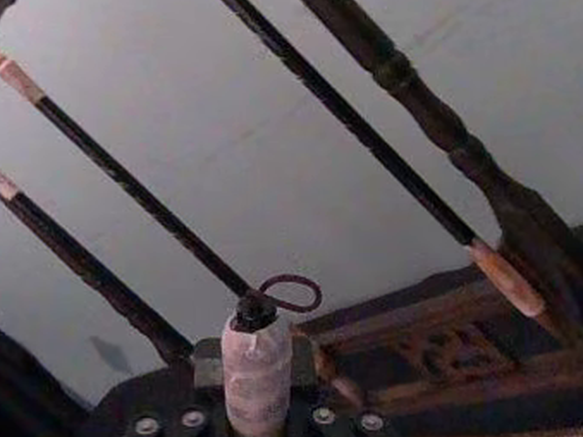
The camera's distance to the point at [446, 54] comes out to 16.0 in.
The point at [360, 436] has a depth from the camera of 5.6 in.
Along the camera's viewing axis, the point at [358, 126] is 9.3 in out.
